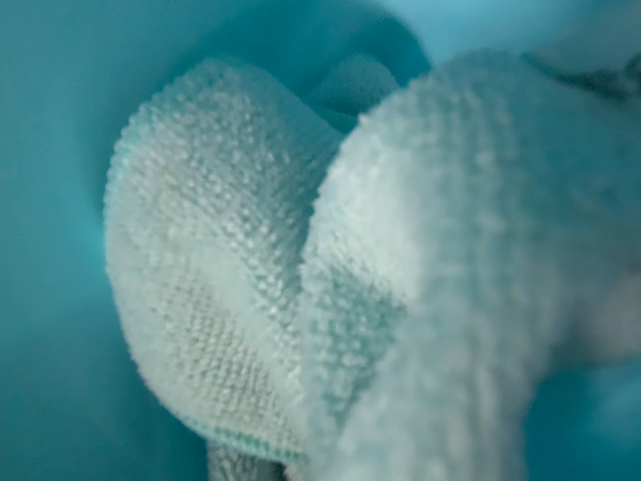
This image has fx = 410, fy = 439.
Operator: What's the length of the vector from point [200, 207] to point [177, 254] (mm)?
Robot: 11 mm.
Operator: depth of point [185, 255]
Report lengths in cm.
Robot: 8.7 cm.
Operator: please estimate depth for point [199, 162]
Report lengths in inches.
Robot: 3.3 in.
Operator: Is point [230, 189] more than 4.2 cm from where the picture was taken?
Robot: Yes.
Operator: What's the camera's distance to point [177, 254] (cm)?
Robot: 8.8 cm.
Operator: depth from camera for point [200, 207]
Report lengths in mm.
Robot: 83 mm.
